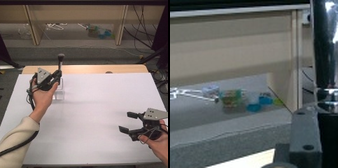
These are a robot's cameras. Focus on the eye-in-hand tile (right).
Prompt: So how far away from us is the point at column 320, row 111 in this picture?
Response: Roughly 0.10 meters.

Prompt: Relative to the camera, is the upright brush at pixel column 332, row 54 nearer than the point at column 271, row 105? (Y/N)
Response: Y.

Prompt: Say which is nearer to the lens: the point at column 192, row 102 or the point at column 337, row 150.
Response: The point at column 337, row 150.

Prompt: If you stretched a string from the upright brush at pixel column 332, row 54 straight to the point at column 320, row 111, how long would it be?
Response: Roughly 0.02 meters.

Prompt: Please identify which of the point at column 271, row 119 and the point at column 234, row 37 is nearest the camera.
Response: The point at column 234, row 37.

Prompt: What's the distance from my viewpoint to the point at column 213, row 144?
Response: Roughly 1.62 meters.

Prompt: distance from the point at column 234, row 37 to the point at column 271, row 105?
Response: Roughly 0.68 meters.

